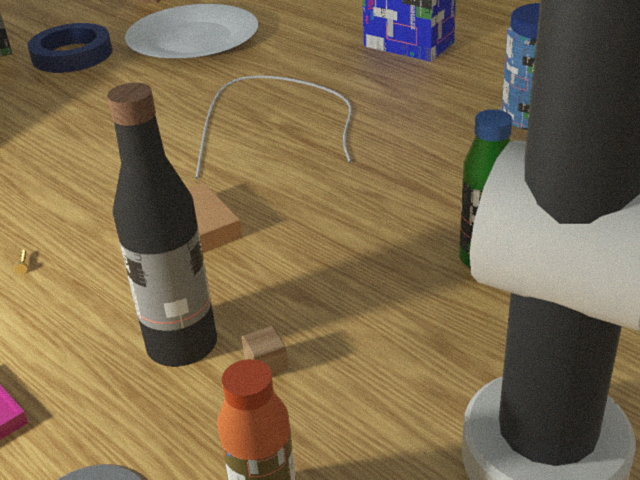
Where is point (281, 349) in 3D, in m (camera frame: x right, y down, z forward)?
(-0.030, 0.085, 0.677)

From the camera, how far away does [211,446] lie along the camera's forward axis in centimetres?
63.5

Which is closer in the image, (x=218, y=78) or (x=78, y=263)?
(x=78, y=263)

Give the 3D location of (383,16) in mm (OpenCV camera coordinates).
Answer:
(83, -291, 1129)

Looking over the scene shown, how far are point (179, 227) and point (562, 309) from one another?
0.283 metres

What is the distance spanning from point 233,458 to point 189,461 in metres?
0.100

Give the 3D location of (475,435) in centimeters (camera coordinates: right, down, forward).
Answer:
(10.5, 13.2, 58.5)

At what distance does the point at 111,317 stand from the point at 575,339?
42.0 cm

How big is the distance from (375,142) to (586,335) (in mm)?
511

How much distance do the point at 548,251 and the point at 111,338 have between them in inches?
16.30

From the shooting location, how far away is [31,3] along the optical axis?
137.6 cm

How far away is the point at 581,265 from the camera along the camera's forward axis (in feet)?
1.477

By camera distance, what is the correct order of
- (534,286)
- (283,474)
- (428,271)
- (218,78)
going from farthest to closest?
(218,78) → (428,271) → (283,474) → (534,286)

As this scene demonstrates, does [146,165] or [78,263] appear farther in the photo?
[78,263]

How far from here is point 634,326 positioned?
1.522 feet

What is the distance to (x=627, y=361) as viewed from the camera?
0.679 meters

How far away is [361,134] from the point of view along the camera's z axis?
38.80 inches

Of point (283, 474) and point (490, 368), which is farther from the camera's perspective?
point (490, 368)

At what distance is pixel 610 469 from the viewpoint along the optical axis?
55.6 cm

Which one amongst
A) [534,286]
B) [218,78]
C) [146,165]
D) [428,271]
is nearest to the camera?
[534,286]

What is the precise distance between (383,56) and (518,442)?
0.693m

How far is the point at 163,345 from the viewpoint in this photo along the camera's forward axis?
690mm

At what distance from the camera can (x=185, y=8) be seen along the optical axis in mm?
1284
